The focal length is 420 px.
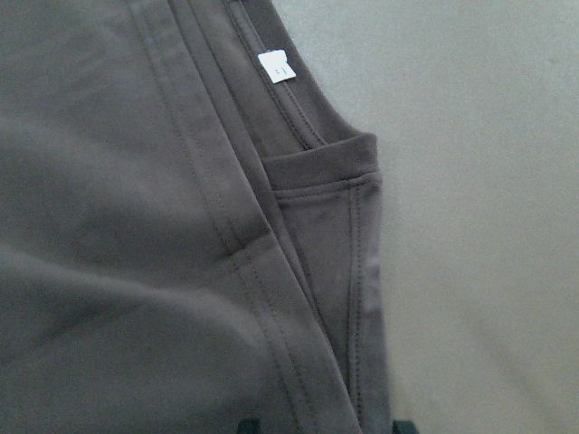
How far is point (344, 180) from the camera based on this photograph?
0.18 m

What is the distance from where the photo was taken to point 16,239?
7.12 inches

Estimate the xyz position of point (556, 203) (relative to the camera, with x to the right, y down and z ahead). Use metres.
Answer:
(0.114, -0.005, 0.179)

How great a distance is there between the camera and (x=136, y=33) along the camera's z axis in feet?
0.71

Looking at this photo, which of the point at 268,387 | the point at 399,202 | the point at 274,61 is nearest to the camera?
the point at 268,387

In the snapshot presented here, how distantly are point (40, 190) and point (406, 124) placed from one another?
170 mm

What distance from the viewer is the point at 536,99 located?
0.20 m

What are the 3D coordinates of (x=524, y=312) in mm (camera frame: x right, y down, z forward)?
(92, 38, 165)

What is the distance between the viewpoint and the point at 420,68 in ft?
0.67

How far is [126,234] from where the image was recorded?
18.0 cm

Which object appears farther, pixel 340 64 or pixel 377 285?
pixel 340 64

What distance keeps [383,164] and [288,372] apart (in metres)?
0.10

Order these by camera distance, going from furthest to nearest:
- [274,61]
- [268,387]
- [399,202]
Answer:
[274,61] > [399,202] > [268,387]

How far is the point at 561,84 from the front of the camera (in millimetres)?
199

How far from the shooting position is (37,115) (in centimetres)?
20.1

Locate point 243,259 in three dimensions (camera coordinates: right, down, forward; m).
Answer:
(-0.020, 0.019, 0.175)

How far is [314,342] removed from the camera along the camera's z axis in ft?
0.53

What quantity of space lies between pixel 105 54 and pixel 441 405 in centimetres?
22.1

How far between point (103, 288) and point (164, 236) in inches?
1.25

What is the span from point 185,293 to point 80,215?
0.195 ft

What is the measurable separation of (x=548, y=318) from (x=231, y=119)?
0.16 metres

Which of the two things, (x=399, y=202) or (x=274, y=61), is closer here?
(x=399, y=202)

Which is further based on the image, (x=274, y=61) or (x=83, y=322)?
(x=274, y=61)
